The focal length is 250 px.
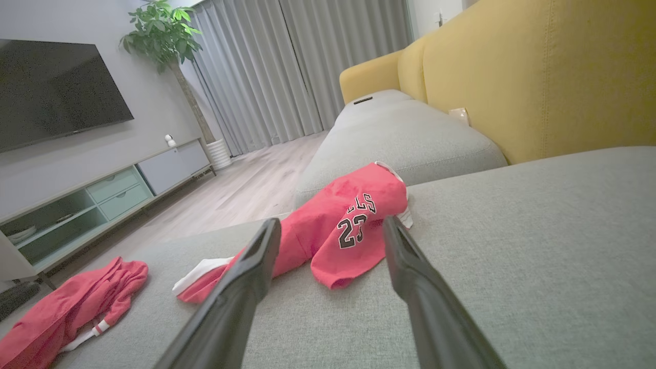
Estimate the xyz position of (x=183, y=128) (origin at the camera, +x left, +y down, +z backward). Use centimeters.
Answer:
(186.7, -98.0, -322.0)

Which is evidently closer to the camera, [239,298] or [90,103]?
[239,298]

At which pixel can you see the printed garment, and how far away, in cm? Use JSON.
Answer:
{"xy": [338, 231], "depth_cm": 26.2}

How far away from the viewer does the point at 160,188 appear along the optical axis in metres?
2.330

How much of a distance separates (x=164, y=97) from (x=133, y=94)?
1.419 ft

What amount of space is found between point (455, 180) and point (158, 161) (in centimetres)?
269.3

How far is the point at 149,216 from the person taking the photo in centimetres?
235.4

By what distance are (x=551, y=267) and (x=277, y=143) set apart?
4.043 m

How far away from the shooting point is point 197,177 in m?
3.300

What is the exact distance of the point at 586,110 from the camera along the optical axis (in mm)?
452

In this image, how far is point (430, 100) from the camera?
4.536 ft

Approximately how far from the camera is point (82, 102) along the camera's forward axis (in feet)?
6.686

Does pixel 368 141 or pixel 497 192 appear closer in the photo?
pixel 497 192

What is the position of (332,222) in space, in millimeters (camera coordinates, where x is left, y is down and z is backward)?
(-4, 20, -289)

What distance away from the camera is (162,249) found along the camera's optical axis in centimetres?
52.7

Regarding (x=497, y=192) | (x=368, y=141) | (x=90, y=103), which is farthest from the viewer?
(x=90, y=103)

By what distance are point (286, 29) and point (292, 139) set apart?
1.445 m

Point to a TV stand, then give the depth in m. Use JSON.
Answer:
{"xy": [92, 200], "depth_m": 1.777}

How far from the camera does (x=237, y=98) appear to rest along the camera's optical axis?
147.74 inches
